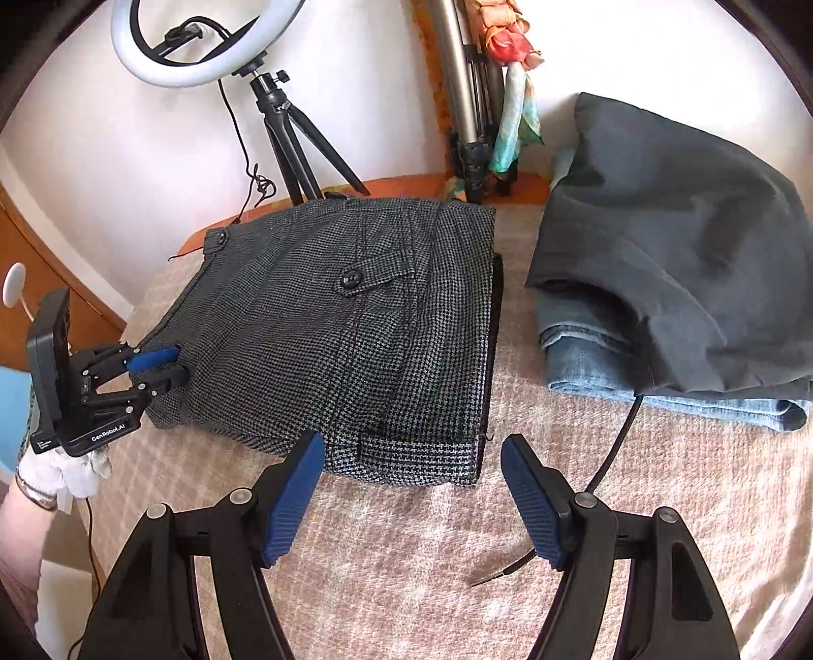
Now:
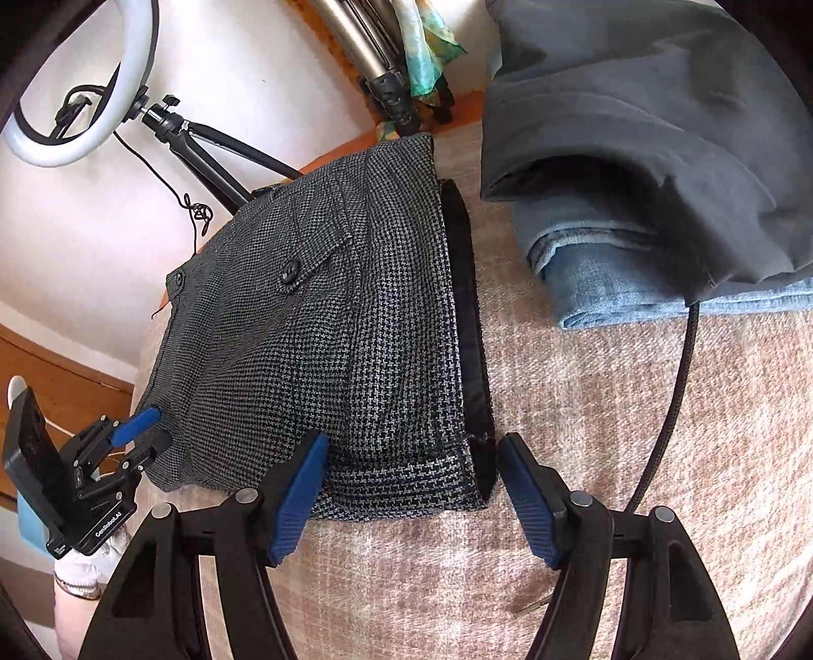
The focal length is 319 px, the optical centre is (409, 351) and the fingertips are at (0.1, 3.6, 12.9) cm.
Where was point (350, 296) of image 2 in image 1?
[407, 319]
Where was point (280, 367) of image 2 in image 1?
[337, 353]
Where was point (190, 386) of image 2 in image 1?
[222, 340]
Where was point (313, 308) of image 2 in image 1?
[374, 319]
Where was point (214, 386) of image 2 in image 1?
[259, 349]
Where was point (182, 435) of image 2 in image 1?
[202, 380]
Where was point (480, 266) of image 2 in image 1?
[502, 328]
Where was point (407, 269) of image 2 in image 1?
[456, 314]
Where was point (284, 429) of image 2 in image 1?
[328, 397]
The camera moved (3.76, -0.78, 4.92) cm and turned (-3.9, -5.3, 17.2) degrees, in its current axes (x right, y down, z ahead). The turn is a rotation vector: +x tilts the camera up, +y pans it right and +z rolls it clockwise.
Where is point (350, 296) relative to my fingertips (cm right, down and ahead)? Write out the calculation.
Match in image 1: (407, 319)
Lens distortion: small
Corrected for the turn = (407, 319) rotated by (3.9, 5.3, -17.2) degrees = (423, 295)
Parallax in x = 423 - 350 = 73 px
Pixels from centre = 423 - 409 = 14 px
Depth = (focal length * move right - pixels from centre * move ahead) / parallax = (319 * 3.76 - 14 * 4.92) / 73 = (1199.44 - 68.88) / 73 = 1130.56 / 73 = 15.5 cm
Right of the camera = (x - centre x) * depth / focal length = (350 - 409) * 15.5 / 319 = -2.9 cm
Down from the camera = (y - centre y) * depth / focal length = (296 - 351) * 15.5 / 319 = -2.7 cm
From the fingertips = (right, down, depth) - fingertips = (-2.9, -2.7, 15.5) - (0.1, 3.6, 12.9) = (-3.0, -6.3, 2.6) cm
Between the fingers? no
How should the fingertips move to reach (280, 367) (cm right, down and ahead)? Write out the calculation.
Match in image 1: (337, 353)
Lens distortion: too large to triangulate
Depth: about 15.2 cm
Right of the camera: about -6.6 cm
Down from the camera: about 0.8 cm
From the fingertips = (right, down, depth) - fingertips = (-6.6, 0.8, 15.2) - (0.1, 3.6, 12.9) = (-6.7, -2.8, 2.3) cm
Between the fingers? no
